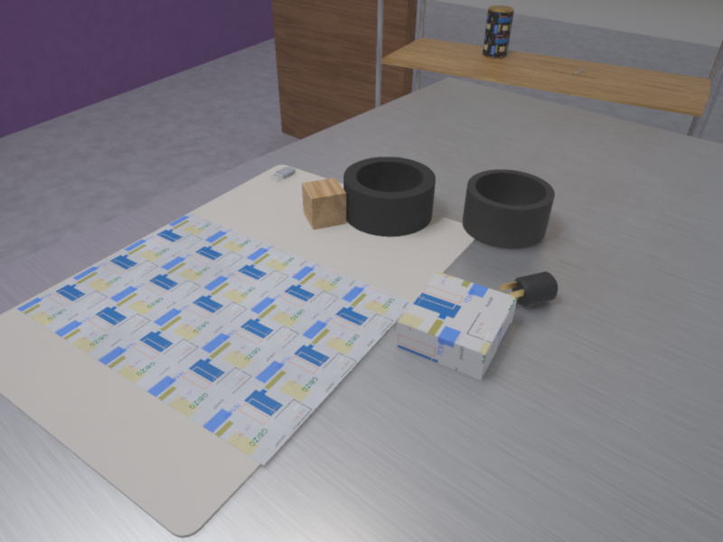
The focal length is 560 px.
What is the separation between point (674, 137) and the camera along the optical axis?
0.851 m

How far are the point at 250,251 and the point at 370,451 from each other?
10.76 inches

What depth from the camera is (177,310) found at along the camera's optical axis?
509mm

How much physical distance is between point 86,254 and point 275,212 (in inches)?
8.12

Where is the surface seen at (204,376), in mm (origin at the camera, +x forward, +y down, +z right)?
(444, 84, -125)

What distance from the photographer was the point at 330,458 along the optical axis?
1.272ft

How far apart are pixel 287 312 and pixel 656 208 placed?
471 millimetres

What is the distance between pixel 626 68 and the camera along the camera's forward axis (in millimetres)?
1437

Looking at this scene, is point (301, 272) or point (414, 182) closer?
point (301, 272)

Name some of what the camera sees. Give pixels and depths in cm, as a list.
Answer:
- box (456, 323): 45.8 cm
- USB stick (283, 173): 71.8 cm

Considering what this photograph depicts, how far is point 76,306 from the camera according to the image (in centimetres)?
51.2

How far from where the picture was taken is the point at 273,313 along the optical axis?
506mm

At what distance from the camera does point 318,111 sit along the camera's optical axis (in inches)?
95.07

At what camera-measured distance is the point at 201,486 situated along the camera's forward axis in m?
0.366

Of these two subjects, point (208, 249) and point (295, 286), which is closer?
point (295, 286)

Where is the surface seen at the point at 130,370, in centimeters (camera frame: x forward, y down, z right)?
(44.8, 8.0, -18.6)

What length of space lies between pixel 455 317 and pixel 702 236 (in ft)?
1.162

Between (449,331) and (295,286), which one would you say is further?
(295,286)
